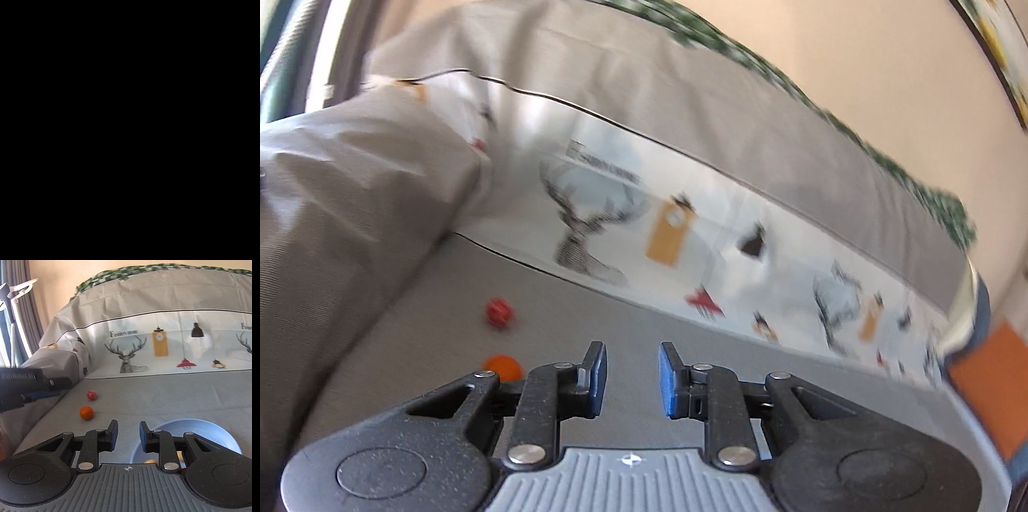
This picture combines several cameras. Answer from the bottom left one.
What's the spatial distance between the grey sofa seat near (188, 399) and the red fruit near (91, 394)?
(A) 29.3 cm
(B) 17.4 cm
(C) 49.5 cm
A
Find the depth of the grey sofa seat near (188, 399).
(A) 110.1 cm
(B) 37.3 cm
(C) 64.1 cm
B
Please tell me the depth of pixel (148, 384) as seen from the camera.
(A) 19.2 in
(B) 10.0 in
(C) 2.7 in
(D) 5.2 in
A
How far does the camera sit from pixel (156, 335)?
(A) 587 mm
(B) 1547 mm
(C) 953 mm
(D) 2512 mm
A
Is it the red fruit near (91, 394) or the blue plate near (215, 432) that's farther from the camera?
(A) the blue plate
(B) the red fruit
B
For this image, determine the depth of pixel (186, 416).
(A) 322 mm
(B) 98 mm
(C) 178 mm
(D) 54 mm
A
